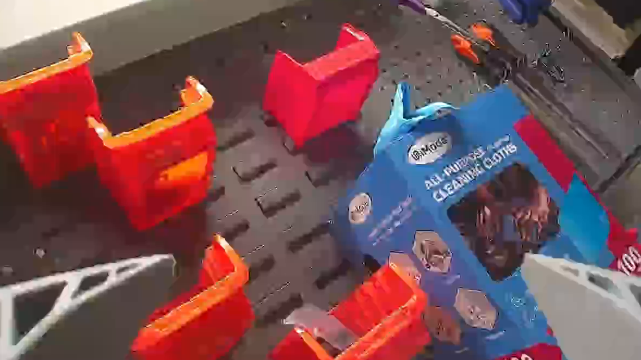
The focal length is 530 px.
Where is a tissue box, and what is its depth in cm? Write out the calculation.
Pixel: (464, 196)
Edges: (407, 132), (562, 357)
Apparent size = sqrt((562 - 407)^2 + (357 - 132)^2) = 273 px
Real size: about 22.3 cm
Distance from the camera = focal length * real size / apparent size = 530 * 22.3 / 273 = 43.3 cm
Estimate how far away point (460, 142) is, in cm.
48.6
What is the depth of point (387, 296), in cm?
46.4
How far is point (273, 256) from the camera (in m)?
0.58
